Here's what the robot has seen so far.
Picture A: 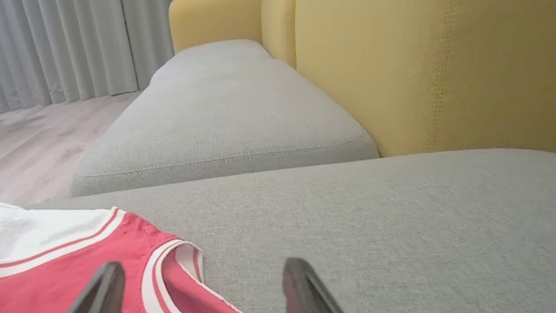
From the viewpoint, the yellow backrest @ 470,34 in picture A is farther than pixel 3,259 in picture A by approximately 35.9 cm.
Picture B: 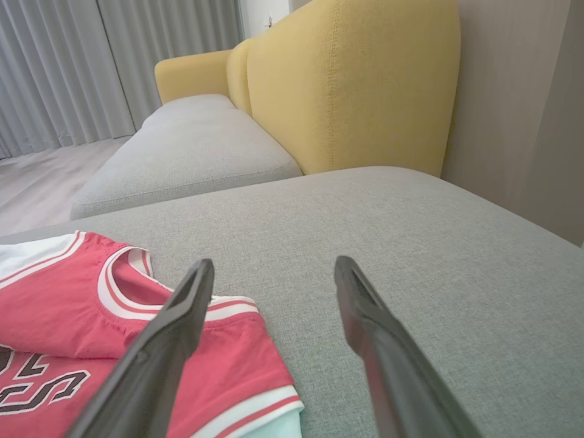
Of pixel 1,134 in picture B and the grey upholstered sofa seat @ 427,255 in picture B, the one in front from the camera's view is the grey upholstered sofa seat @ 427,255 in picture B.
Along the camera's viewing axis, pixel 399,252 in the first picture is 29.7 cm out.
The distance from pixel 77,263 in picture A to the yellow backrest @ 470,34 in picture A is 56.7 cm.
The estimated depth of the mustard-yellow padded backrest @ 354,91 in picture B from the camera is 62.0 cm.
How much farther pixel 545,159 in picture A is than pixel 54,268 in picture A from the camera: 24.4 cm.
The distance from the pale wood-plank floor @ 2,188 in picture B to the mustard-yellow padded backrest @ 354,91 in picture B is 277.6 cm.
